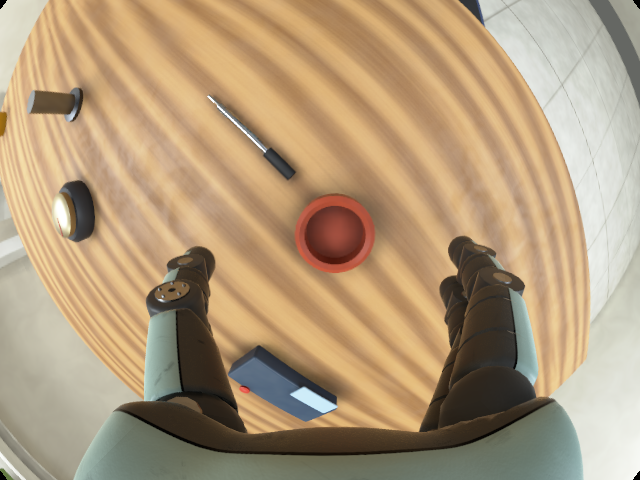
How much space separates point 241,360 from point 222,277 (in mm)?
126

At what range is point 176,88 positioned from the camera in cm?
19.9

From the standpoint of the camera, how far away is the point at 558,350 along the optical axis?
303 millimetres

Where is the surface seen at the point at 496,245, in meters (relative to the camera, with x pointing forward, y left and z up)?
(0.240, -0.220, -0.007)

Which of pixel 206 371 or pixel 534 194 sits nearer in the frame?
pixel 206 371

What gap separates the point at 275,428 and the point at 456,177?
532mm

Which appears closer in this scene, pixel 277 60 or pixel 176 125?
pixel 277 60

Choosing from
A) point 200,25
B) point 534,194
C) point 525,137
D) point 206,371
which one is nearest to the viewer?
point 206,371

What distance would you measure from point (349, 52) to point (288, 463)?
0.28m

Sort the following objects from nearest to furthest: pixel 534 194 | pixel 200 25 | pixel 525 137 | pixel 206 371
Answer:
1. pixel 206 371
2. pixel 200 25
3. pixel 525 137
4. pixel 534 194

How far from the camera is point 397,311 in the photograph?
0.27 m

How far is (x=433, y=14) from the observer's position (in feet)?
0.53

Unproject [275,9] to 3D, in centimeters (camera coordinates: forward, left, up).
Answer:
(17.0, 4.9, 25.3)

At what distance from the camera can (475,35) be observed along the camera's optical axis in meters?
0.16

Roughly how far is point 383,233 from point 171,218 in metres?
0.25

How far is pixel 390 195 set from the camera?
9.05 inches

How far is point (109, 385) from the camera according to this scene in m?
1.28

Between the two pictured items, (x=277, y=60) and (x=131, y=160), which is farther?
(x=131, y=160)

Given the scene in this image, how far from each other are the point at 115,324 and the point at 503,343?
1.747 ft

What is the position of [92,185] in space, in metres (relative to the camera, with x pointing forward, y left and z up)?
(0.236, 0.345, 0.083)

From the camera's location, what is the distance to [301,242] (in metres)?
0.22

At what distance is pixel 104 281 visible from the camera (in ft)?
0.94

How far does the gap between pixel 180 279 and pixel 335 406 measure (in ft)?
1.01
